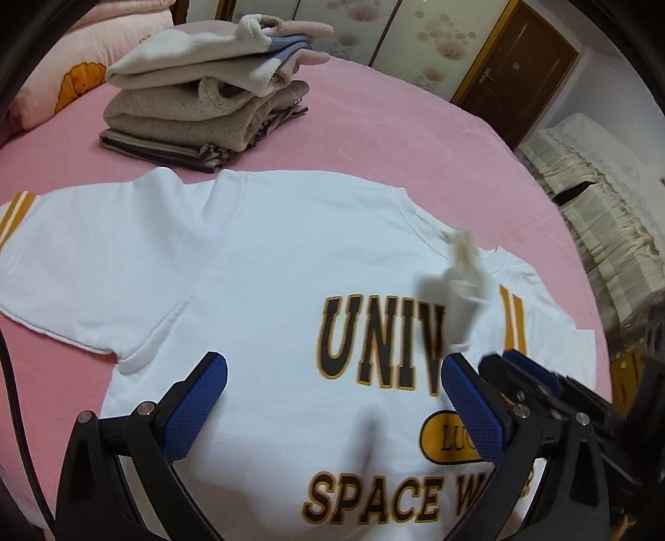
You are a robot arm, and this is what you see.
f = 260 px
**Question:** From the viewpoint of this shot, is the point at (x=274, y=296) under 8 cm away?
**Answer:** No.

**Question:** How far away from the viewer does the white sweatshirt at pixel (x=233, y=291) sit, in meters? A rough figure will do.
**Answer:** 0.17 m.

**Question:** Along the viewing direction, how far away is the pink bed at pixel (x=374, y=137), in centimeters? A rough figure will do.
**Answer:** 39 cm.

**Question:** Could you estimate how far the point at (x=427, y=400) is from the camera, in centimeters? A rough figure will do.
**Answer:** 17 cm.

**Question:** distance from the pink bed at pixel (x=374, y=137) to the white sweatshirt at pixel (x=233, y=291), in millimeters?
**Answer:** 366 mm.

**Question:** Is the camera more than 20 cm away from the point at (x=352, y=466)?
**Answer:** No.

